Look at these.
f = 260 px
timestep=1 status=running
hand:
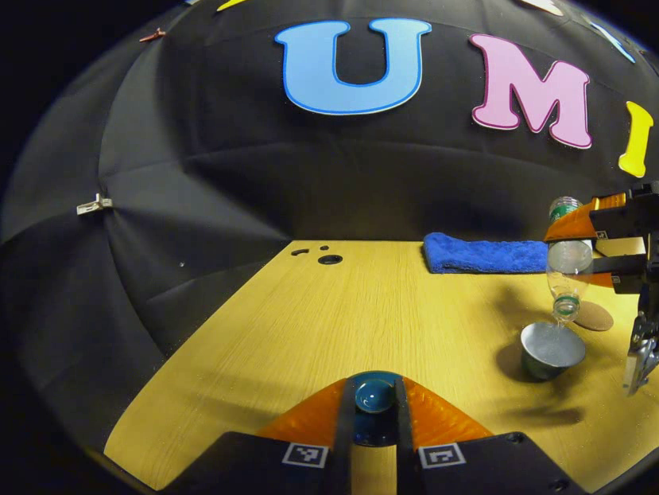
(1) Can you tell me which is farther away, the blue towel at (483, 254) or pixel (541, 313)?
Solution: The blue towel at (483, 254)
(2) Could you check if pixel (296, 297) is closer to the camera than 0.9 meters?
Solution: Yes
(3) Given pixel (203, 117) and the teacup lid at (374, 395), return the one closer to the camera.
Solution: The teacup lid at (374, 395)
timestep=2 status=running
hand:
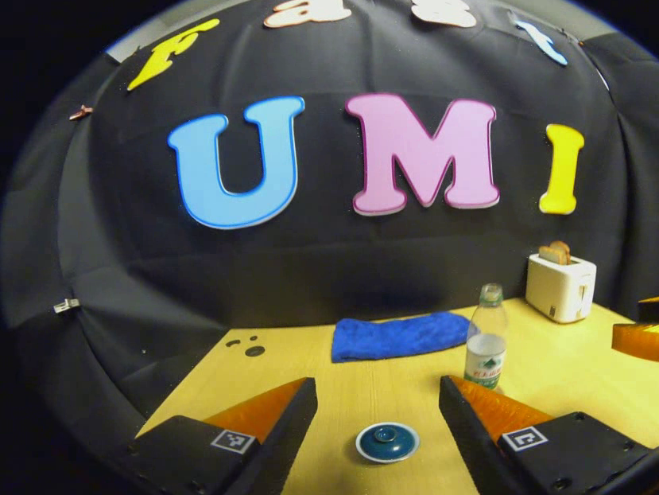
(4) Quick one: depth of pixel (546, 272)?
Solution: Roughly 0.458 meters
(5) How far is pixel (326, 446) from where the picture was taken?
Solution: Roughly 0.260 meters
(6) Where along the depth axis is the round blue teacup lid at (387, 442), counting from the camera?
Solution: Roughly 0.211 meters
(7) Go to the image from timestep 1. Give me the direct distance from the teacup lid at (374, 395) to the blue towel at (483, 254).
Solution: Roughly 0.494 meters
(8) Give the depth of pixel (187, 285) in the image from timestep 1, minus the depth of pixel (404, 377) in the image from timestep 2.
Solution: 0.225 meters
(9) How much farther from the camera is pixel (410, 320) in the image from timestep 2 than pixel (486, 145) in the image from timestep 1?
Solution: 0.156 meters
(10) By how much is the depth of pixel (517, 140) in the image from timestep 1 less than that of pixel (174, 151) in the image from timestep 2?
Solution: 0.103 meters
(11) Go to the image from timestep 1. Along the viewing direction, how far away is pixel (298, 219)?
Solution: Roughly 0.625 meters
